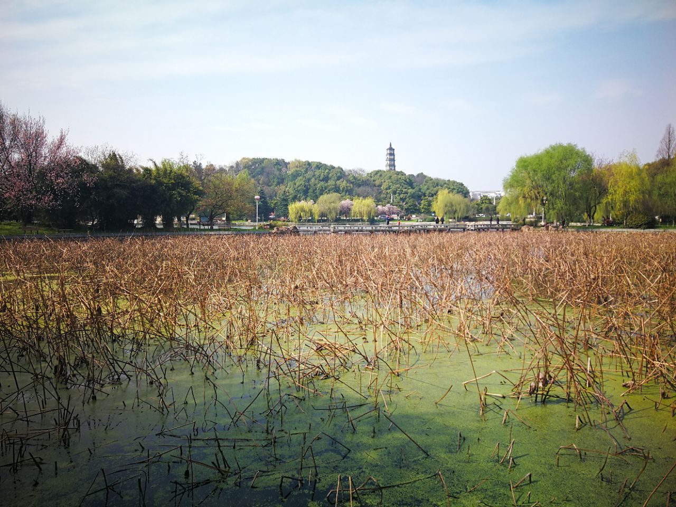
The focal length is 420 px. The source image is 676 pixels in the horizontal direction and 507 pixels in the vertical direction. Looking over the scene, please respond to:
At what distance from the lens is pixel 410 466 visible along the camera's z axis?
2678 mm

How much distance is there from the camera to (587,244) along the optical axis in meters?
11.9

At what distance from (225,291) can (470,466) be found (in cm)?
441

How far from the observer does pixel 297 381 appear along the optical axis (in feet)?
13.2

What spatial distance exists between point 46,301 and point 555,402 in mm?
5786

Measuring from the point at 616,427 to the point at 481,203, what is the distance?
80.3 meters

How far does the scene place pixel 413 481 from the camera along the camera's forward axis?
2523mm

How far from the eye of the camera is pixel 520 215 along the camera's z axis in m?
36.2

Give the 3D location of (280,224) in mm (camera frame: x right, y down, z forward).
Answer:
(-5647, -2862, 41281)

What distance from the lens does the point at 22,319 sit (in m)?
4.72

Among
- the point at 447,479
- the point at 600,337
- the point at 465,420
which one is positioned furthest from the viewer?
the point at 600,337

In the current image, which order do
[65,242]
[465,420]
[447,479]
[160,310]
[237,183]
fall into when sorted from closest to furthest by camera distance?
[447,479]
[465,420]
[160,310]
[65,242]
[237,183]

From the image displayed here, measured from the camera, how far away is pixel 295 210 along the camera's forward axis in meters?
55.0

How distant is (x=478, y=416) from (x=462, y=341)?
2.01m

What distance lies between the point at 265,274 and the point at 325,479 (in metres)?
7.55

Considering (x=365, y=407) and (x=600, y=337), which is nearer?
(x=365, y=407)

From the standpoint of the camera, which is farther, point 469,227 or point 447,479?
point 469,227

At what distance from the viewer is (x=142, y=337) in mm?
5203

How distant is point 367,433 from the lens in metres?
3.07

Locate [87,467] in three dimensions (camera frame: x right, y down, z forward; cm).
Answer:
(-156, 133, 263)

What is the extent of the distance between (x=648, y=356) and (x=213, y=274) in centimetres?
696

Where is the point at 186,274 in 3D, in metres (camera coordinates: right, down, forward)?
(-2.43, 0.33, 6.78)

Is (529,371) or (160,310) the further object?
(160,310)
